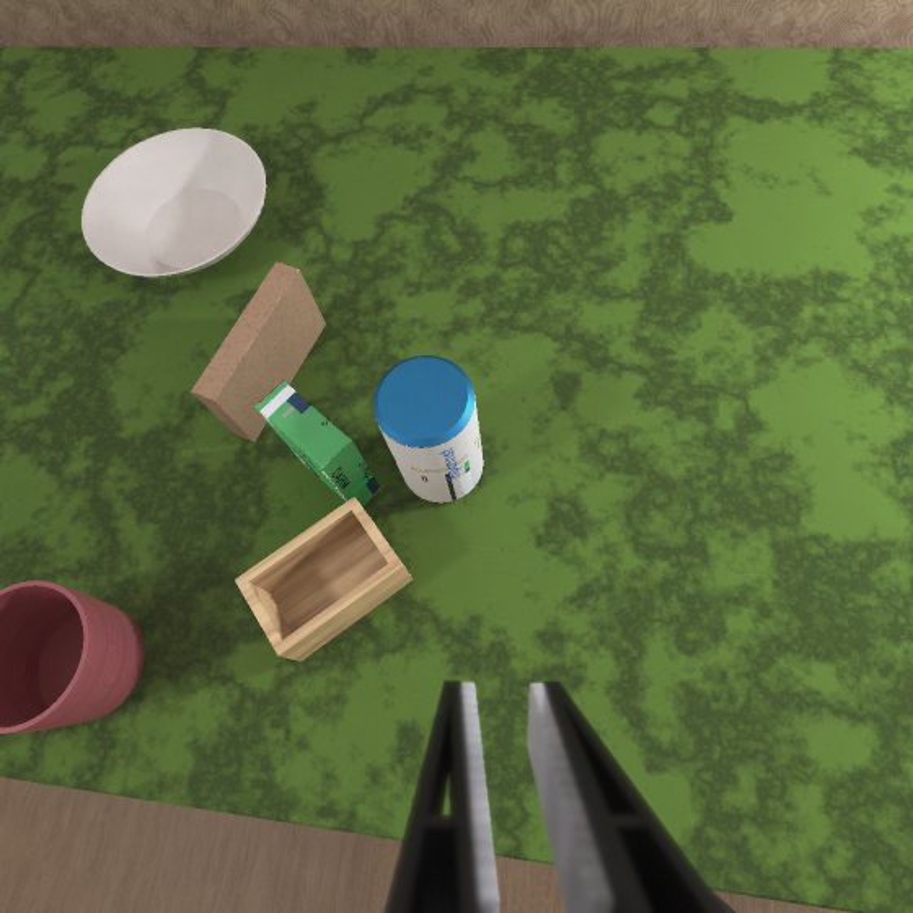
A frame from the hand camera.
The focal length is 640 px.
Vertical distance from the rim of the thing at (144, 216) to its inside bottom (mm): 38
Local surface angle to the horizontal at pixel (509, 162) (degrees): 0
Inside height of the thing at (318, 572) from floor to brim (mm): 41
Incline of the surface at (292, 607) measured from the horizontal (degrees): 1
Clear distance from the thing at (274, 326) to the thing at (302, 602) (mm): 113
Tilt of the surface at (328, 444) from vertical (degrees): 90
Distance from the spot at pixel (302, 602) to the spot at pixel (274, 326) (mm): 216
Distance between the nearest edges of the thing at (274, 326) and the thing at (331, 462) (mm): 44
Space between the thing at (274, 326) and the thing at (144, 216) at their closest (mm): 73
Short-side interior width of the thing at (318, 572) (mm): 49
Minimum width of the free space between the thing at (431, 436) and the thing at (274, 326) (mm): 124
